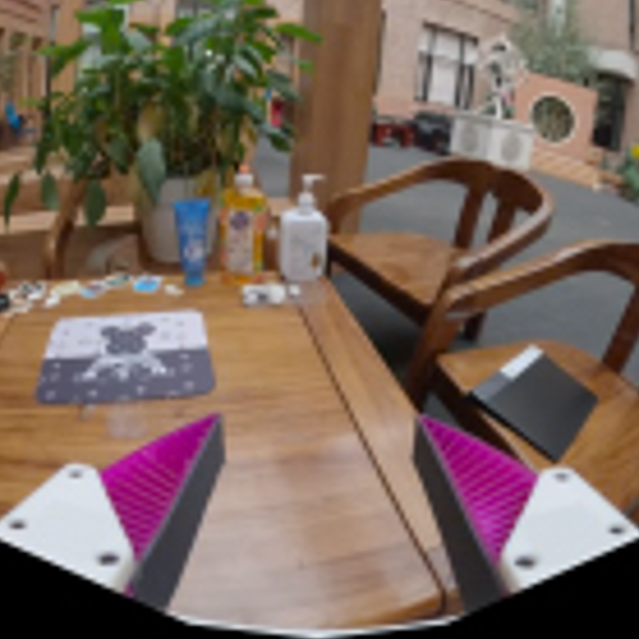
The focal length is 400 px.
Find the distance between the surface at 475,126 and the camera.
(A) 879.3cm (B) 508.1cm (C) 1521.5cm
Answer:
B
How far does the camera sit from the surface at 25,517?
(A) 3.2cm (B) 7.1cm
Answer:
B
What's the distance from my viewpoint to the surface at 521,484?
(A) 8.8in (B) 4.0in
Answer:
B
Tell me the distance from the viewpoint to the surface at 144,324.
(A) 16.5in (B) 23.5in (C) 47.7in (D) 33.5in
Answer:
B
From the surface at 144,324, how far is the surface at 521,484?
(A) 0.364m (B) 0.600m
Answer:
B
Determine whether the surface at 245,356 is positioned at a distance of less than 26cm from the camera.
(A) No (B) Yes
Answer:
A
